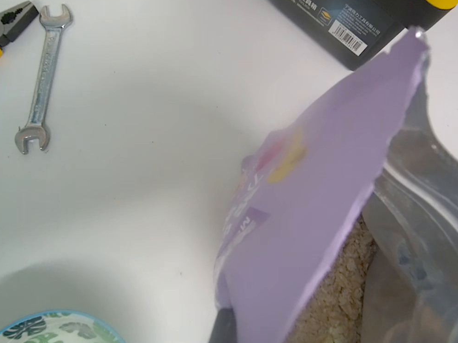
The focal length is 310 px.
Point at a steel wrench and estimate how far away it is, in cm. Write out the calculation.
Pixel: (33, 130)
Edge pixels: (31, 139), (56, 16)
Apparent size = sqrt((56 - 31)^2 + (139 - 16)^2) = 126 px
Actual size: about 12.3 cm
Depth = focal length * actual size / apparent size = 310 * 12.3 / 126 = 30.3 cm
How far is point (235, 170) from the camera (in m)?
0.31
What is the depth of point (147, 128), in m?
0.31
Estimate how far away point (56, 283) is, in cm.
25.9
